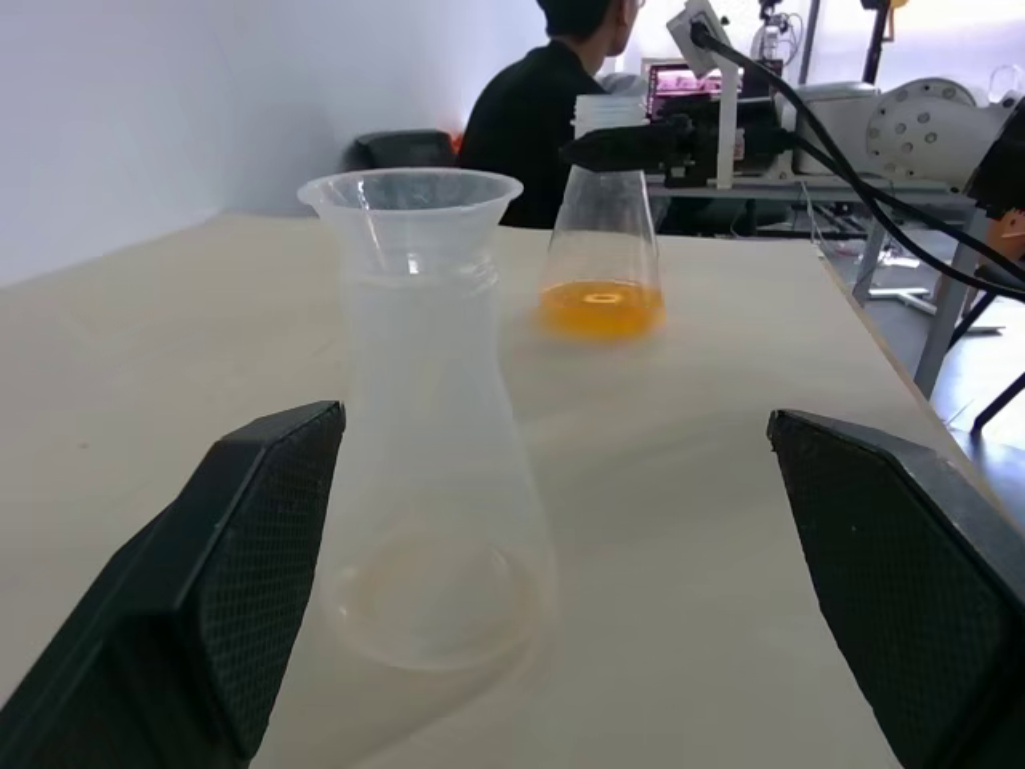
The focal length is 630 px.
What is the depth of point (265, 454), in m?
0.072
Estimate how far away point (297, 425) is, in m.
0.083
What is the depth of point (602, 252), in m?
0.404
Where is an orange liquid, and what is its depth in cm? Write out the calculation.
Pixel: (588, 308)
Edge pixels: (540, 310), (663, 310)
Size in pixels = 663 − 540 = 123 px
Physical size ≈ 8.8 cm
Distance = focal length × physical size ÷ size in pixels = 630 × 8.8 ÷ 123 = 45.1 cm
